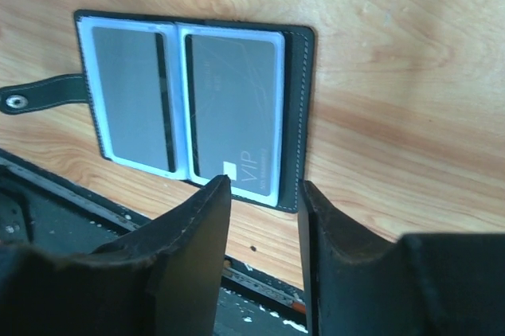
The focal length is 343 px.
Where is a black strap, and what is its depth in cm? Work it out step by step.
Pixel: (41, 95)
Opposite edges: (37, 81), (42, 110)
Size in pixels = √((42 − 37)² + (110 − 81)²) = 29 px
Physical size ≈ 1.9 cm
Depth = focal length × physical size ÷ size in pixels = 343 × 1.9 ÷ 29 = 22.5 cm
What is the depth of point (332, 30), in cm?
15.8
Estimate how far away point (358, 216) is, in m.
0.189
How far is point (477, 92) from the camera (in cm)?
14.3
